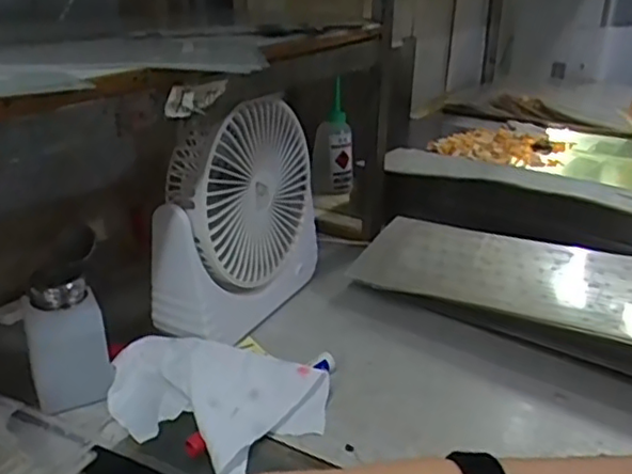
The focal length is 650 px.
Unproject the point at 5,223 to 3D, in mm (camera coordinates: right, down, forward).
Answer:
(-321, -14, 675)

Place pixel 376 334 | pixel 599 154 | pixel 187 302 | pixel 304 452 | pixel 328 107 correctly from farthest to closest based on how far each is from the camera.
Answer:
pixel 599 154 → pixel 328 107 → pixel 376 334 → pixel 187 302 → pixel 304 452

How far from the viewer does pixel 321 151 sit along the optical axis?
0.94 m

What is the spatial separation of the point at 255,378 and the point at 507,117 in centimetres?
127.7

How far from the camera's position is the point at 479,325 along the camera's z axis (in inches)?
23.41

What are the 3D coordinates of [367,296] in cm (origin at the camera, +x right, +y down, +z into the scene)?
(5.0, 5.7, 63.3)

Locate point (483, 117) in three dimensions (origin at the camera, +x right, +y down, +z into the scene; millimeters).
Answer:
(420, -299, 1640)

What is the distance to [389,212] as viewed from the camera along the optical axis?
0.80 meters

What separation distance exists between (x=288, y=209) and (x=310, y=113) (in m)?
0.33

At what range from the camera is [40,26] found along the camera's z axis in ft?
2.14

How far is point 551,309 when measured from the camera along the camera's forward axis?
543 millimetres

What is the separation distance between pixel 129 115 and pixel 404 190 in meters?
0.47

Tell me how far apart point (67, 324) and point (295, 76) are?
0.866 ft

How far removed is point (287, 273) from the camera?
63.4 cm

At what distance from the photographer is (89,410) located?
48.7 cm

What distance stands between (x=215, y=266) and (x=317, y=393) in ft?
0.43

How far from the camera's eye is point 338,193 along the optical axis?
3.188 feet

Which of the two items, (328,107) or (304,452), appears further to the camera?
(328,107)

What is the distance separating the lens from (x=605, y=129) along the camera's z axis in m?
1.45

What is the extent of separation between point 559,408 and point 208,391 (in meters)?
0.27

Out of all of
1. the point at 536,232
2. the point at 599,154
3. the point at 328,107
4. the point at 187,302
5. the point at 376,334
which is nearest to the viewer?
the point at 187,302

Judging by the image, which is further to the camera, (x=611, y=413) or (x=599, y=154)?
(x=599, y=154)

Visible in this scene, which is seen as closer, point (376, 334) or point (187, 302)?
point (187, 302)
